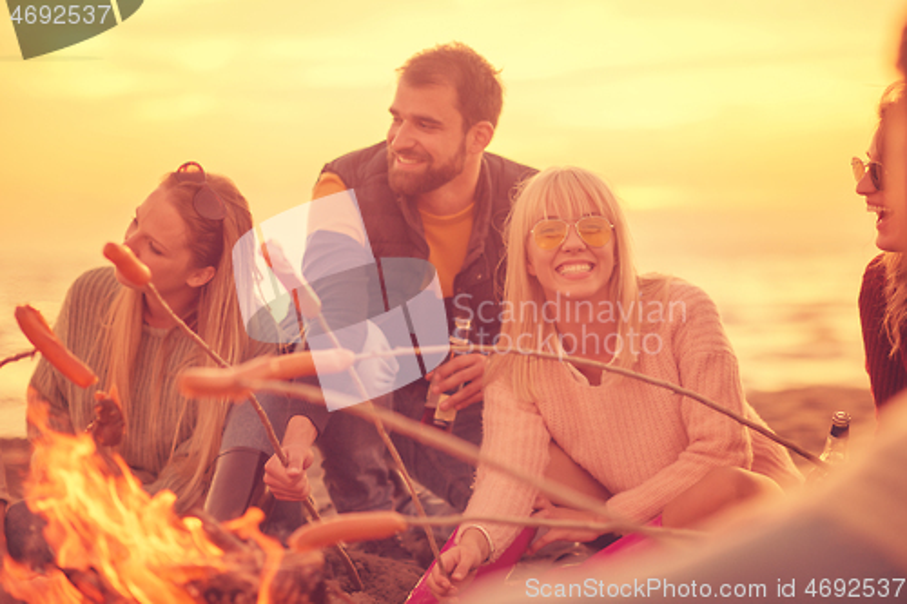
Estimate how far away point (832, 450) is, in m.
2.139
